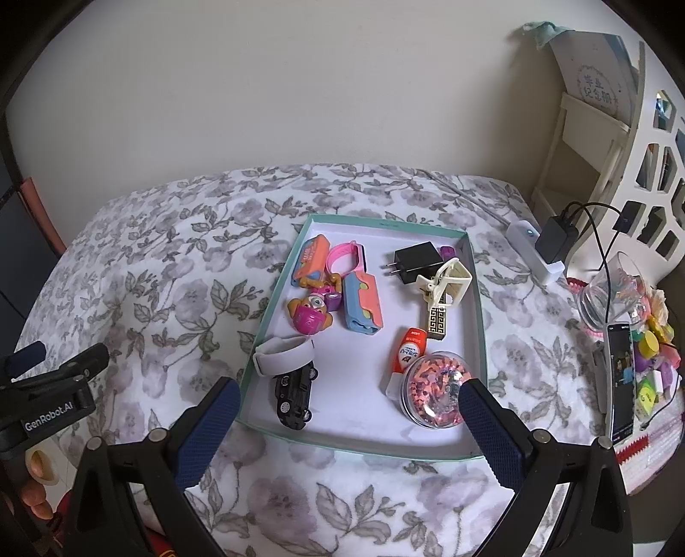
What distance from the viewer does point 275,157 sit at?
1.761ft

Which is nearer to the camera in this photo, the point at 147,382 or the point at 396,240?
the point at 147,382

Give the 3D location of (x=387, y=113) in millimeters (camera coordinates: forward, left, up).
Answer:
(440, -84, 390)

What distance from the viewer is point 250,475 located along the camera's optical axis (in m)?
0.198

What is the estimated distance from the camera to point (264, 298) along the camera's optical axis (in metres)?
0.319

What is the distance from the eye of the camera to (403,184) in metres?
0.466

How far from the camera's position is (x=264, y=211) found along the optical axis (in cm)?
42.4

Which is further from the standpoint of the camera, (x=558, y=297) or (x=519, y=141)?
(x=519, y=141)

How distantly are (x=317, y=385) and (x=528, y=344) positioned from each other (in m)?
0.255

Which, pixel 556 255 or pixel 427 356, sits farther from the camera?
pixel 556 255

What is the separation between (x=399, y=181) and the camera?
47.1cm

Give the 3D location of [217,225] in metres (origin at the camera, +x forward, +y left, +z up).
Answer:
(0.415, 0.231, 0.137)

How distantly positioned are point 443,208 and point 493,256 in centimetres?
12.7

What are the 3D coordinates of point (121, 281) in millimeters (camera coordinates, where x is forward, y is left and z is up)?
(349, 414, 38)

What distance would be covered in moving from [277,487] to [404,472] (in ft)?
0.385

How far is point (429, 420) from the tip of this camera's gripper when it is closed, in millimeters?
113

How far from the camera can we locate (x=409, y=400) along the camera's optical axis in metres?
0.206

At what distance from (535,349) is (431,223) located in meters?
0.247

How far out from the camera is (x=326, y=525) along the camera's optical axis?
16.9 cm

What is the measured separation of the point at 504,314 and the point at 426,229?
157 millimetres

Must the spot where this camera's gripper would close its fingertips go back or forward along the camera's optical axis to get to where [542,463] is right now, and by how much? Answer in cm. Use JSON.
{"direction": "back", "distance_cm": 8.1}

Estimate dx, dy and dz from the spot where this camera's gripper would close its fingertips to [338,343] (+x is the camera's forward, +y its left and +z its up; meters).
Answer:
(0.148, 0.010, -0.008)

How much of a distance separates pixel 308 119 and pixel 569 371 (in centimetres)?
64.5

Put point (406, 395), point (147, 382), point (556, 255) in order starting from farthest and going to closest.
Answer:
point (556, 255), point (147, 382), point (406, 395)

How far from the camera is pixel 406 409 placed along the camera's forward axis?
8.25 inches

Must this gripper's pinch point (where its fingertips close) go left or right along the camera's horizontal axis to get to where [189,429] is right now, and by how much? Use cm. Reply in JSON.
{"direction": "left", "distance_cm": 5.1}

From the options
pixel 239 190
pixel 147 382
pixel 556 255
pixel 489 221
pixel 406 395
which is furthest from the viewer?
pixel 239 190
